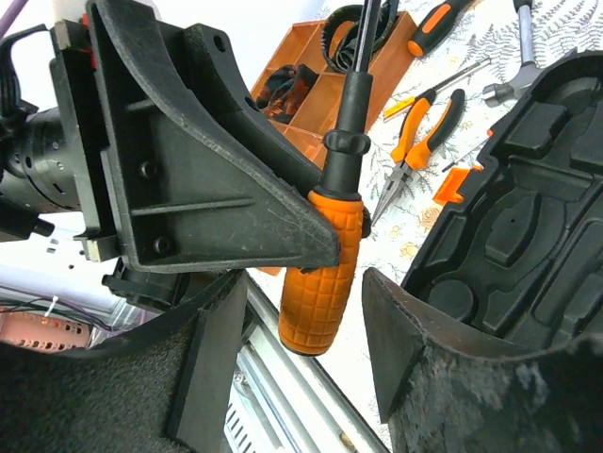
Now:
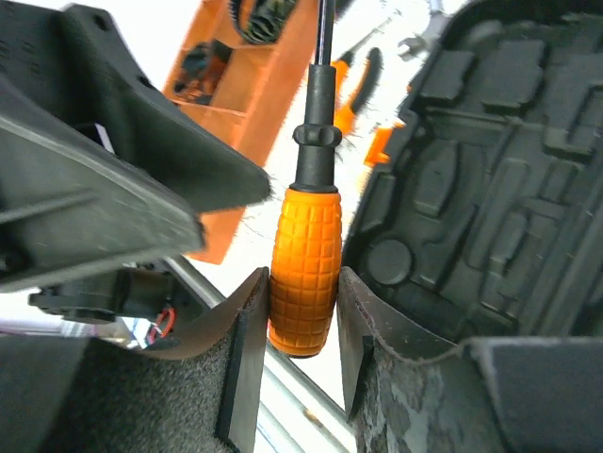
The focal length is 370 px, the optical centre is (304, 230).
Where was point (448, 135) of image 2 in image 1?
[528, 185]
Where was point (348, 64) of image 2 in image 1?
[429, 102]
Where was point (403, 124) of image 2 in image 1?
[481, 167]
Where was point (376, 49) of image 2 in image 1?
[460, 91]
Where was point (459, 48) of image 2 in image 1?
[550, 100]
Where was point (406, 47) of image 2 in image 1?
[492, 92]
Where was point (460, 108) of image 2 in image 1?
[545, 160]
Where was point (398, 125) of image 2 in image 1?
[474, 168]
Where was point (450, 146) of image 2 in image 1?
[530, 197]
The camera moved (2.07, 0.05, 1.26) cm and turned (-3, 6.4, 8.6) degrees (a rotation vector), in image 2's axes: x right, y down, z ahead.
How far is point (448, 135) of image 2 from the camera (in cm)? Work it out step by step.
Same point in image 1: (528, 185)
Lens distortion: small
Without the rotation = (528, 185) rotated by (3, -6.4, -8.6) degrees = (467, 140)
Parallax in x = 467 - 448 = 19 px
Pixels from centre = 467 - 304 = 163 px
Depth = (focal length * move right - pixels from centre * move ahead) / parallax = (370 * 2.07 - 163 * 1.26) / 19 = (765.9 - 205.38) / 19 = 560.52 / 19 = 29.5 cm
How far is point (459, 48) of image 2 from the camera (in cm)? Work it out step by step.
Same point in image 1: (550, 100)
Lens distortion: small
Without the rotation = (550, 100) rotated by (3, -6.4, -8.6) degrees = (477, 55)
Parallax in x = 477 - 459 = 18 px
Pixels from centre = 477 - 304 = 173 px
Depth = (focal length * move right - pixels from centre * move ahead) / parallax = (370 * 2.07 - 173 * 1.26) / 18 = (765.9 - 217.98) / 18 = 547.92 / 18 = 30.4 cm
